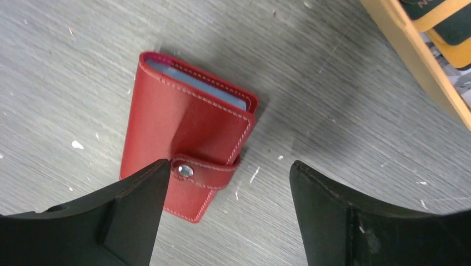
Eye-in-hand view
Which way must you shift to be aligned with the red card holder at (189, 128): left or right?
left

